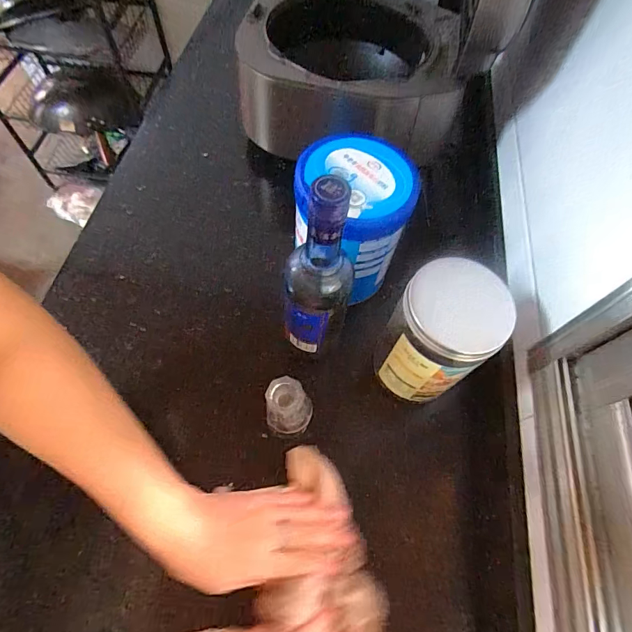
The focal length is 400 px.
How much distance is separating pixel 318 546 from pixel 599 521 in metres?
0.256

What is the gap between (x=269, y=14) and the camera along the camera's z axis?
608 millimetres

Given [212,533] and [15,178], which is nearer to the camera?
[212,533]

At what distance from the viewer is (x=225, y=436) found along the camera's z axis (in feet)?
2.024

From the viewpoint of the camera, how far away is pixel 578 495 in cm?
38.2

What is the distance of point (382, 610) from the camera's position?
1.287 ft

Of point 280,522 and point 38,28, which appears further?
point 38,28

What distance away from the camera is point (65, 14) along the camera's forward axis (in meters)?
1.088

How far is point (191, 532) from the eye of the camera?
1.173ft

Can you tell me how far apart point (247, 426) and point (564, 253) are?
1.675 ft

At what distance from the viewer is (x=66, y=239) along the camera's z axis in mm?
1576

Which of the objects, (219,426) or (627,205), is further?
(219,426)

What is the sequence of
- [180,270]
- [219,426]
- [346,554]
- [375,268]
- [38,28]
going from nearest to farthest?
[346,554] → [375,268] → [180,270] → [219,426] → [38,28]

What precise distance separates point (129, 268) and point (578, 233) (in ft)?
1.956

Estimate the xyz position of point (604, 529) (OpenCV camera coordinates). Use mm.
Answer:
(257, 188, 366)

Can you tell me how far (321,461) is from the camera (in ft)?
1.441

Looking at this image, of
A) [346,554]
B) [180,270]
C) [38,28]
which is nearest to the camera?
[346,554]

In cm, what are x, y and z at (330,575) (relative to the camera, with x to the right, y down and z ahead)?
(1.4, 24.2, 39.0)

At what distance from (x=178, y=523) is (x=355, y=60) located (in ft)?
2.428

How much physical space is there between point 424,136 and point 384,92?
0.358ft

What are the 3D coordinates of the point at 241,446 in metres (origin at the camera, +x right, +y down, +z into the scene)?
(-0.114, 0.197, 0.625)

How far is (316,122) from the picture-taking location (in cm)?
55.8

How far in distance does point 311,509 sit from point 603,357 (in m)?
0.315
